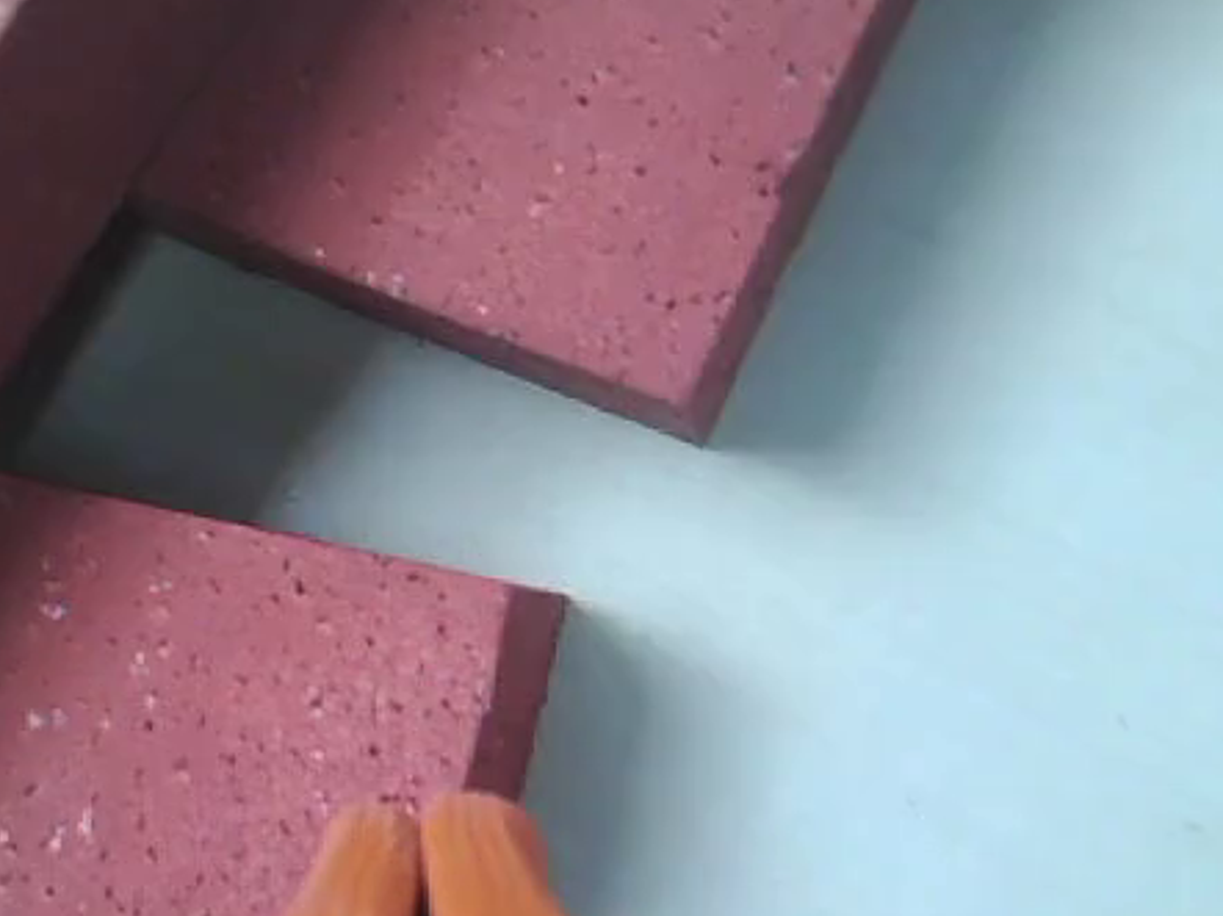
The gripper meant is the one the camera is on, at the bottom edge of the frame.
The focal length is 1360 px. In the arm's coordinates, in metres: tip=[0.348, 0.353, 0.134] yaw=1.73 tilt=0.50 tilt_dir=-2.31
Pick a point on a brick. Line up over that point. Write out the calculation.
Brick: pixel (538, 148)
Going straight down, the gripper lands at: (665, 728)
Offset right in the picture: about -0.018 m
Offset up in the picture: about 0.102 m
Picture right, in the arm's axes = (cos(yaw), sin(yaw)) = (cos(1.73), sin(1.73)) = (-0.159, 0.987)
Picture up, in the arm's axes = (-sin(yaw), cos(yaw)) = (-0.987, -0.159)
Move = offset right * picture right + offset up * picture up = -0.018 * (-0.159, 0.987) + 0.102 * (-0.987, -0.159) = (-0.098, -0.034) m
New position = tip + move = (0.348, 0.353) + (-0.098, -0.034) = (0.250, 0.319) m
Distance to move = sqrt((-0.098)^2 + (-0.034)^2) = 0.104 m
Lined up to begin with (within 0.02 m)? 0.104 >= 0.02, so no
